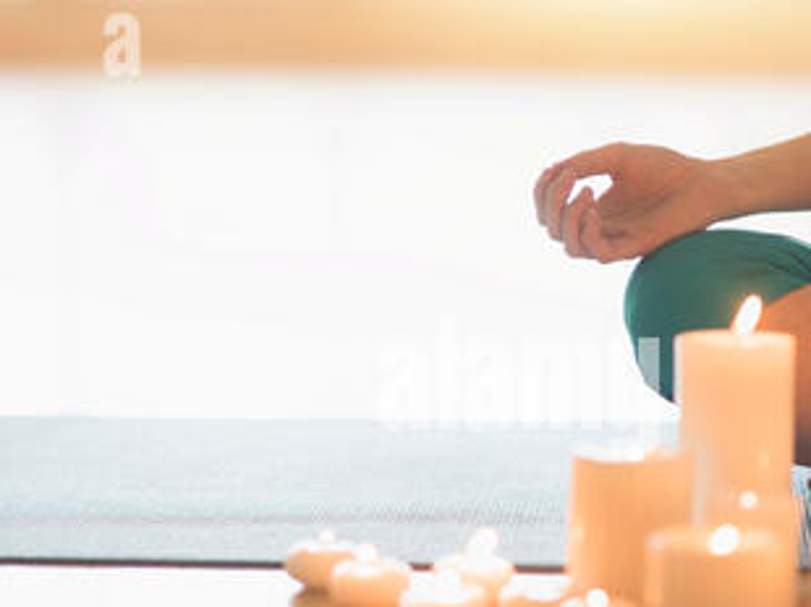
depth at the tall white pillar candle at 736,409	1.50 metres
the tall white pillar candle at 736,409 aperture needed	0.06 metres
